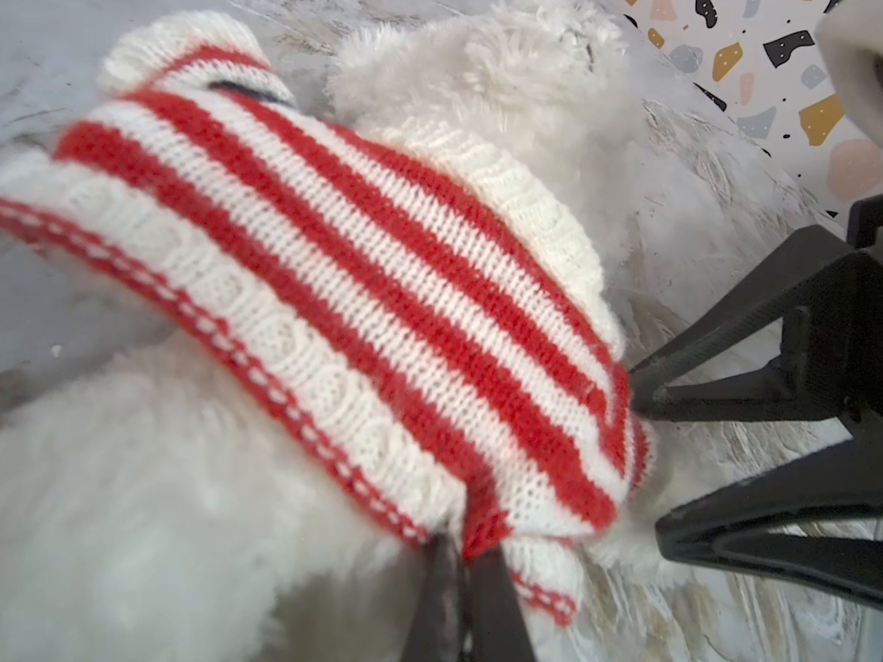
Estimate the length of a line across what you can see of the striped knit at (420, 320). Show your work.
Real size ≈ 15.4 cm
Edge pixels: (104, 75), (634, 487)
Size in pixels = √((634 − 104)² + (487 − 75)²) = 671 px
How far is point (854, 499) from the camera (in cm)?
9.9
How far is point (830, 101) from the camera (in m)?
0.522
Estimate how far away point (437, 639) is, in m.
0.067
